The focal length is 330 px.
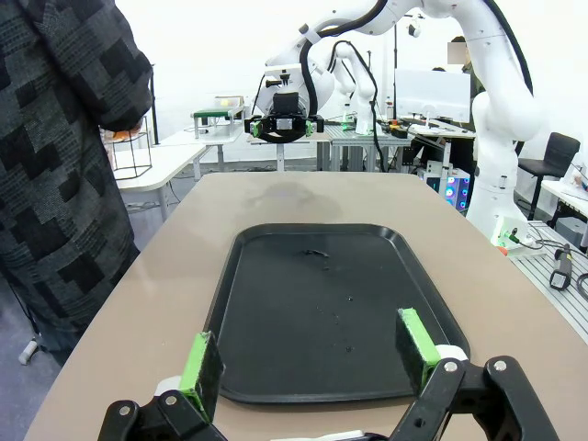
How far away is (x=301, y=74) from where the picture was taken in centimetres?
63.7

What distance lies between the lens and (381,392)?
0.25m

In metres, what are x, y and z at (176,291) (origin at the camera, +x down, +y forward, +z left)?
(0.084, 0.404, 0.151)

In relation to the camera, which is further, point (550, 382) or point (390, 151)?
point (390, 151)

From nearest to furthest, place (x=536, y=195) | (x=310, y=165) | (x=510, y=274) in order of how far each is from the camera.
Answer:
1. (x=510, y=274)
2. (x=536, y=195)
3. (x=310, y=165)

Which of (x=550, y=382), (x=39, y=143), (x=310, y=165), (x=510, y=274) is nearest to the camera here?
(x=550, y=382)

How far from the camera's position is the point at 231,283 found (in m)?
0.42

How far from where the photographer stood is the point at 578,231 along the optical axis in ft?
4.75

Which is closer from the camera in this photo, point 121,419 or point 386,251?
point 121,419

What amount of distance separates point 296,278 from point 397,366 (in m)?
0.18

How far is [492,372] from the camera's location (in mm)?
84

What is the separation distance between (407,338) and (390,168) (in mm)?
2745

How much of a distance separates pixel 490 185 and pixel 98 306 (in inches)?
34.14

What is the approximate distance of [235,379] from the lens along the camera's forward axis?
0.28 meters

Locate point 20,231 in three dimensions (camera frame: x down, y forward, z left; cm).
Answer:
(0.7, 33.6, 36.6)

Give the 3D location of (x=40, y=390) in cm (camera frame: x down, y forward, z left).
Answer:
(72.4, 101.8, 111.5)

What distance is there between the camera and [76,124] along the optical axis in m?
0.38

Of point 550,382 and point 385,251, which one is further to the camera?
point 385,251

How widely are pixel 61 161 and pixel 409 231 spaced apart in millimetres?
560

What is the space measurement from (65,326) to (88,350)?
0.20 metres

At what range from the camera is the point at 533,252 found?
72.9 cm

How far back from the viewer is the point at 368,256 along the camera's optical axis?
0.48m

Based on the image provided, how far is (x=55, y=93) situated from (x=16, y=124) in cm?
7.6
